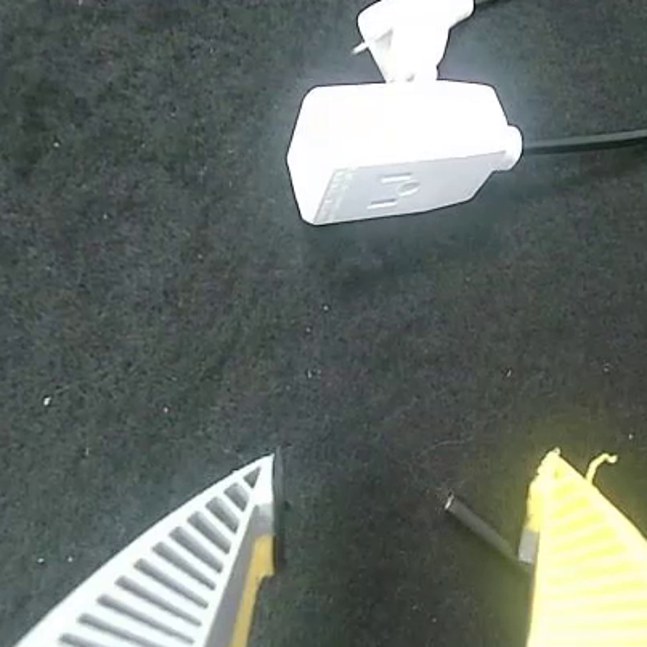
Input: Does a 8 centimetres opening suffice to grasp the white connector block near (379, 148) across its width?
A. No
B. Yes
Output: B.
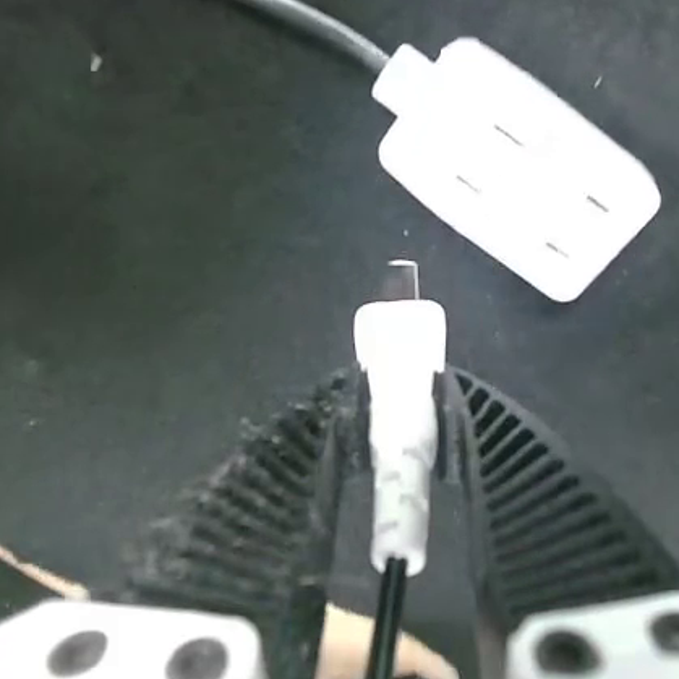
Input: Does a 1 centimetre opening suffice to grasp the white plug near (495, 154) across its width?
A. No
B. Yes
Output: A.
